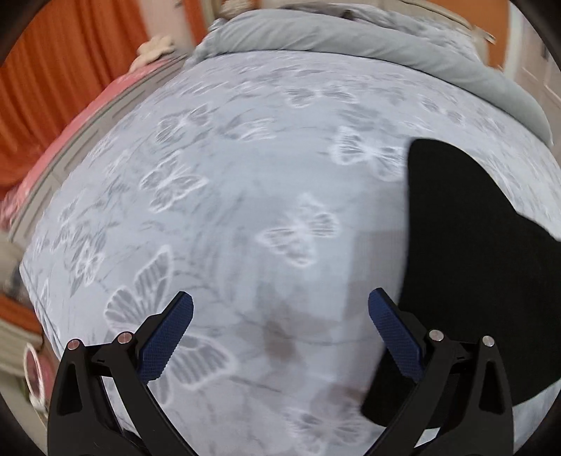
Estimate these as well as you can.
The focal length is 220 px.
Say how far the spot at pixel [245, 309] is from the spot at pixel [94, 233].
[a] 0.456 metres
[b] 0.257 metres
b
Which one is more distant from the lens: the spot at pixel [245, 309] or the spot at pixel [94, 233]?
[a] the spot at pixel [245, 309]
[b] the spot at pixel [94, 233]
b
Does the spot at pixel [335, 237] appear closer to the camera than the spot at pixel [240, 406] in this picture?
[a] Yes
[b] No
b
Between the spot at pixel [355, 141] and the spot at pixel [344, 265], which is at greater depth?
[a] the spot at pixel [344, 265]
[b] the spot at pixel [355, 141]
b
